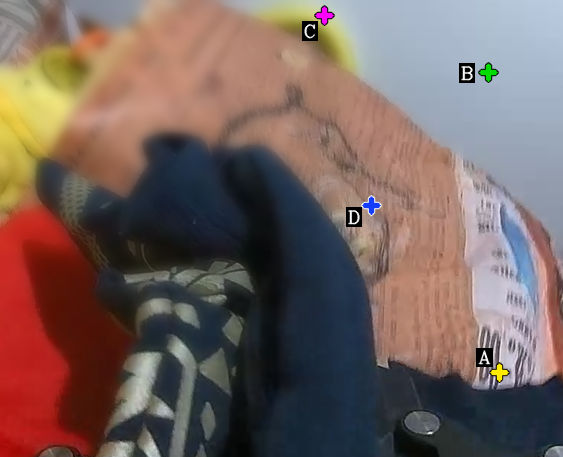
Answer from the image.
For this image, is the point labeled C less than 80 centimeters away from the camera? no
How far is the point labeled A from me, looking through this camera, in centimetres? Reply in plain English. Approximately 36.8 centimeters.
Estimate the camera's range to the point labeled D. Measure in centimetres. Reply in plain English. About 47.2 centimeters.
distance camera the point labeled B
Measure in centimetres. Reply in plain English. 113.5 centimeters or so.
